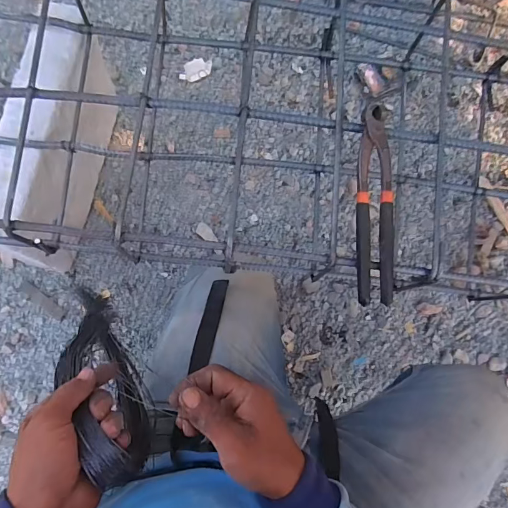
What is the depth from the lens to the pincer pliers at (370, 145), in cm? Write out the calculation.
Opposite edges: (367, 101), (367, 305)
True size across the line of sight ≈ 23.2 cm
Size in pixels = 305 - 101 = 204 px
Focal length ≈ 400 px
Depth = focal length * true size / size in pixels = 400 * 23.2 / 204 = 45.5 cm
